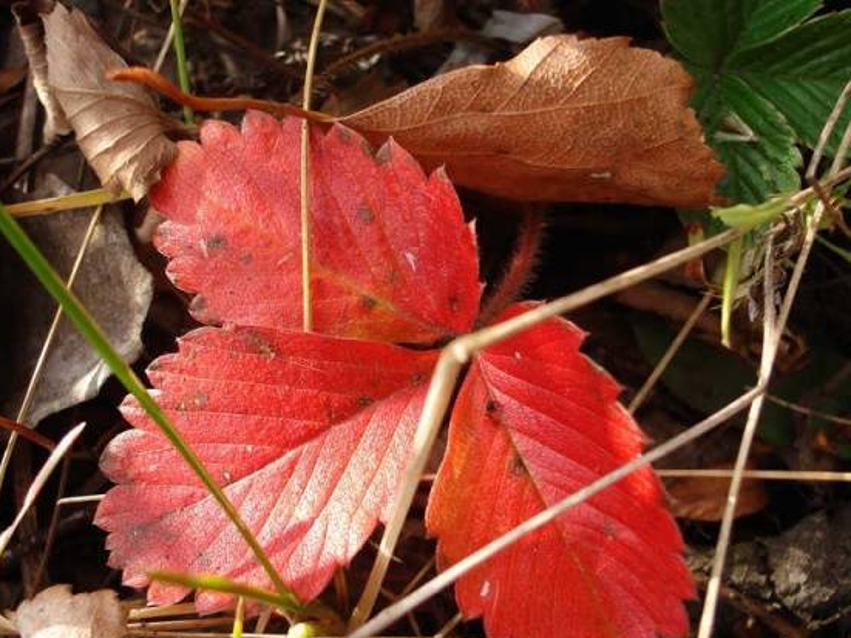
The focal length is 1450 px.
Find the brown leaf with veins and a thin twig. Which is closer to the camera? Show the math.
Brown leaf with veins: pixel (558, 125), depth: about 16.4 cm
Thin twig: pixel (451, 374), depth: about 12.6 cm
Compare the depths: 12.6 < 16.4
Closer to the camera: thin twig
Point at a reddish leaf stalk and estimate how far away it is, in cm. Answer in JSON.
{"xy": [516, 266], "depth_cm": 17.0}
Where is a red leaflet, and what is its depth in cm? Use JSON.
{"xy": [584, 549], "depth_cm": 15.4}
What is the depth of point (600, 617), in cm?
15.3
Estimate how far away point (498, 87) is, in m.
0.163
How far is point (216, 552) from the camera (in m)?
0.155
